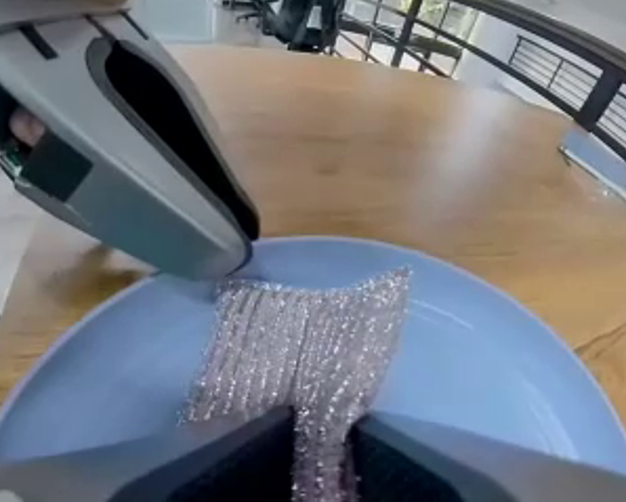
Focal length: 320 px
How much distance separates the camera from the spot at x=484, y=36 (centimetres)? 458.8 centimetres.
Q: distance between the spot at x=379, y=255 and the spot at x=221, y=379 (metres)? 0.095 metres.
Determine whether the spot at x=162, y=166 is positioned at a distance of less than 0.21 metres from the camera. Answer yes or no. Yes.
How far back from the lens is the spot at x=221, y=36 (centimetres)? 318.7 centimetres.
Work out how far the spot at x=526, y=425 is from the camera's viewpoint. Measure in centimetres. 12.5 centimetres.
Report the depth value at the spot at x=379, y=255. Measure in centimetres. 16.0 centimetres.
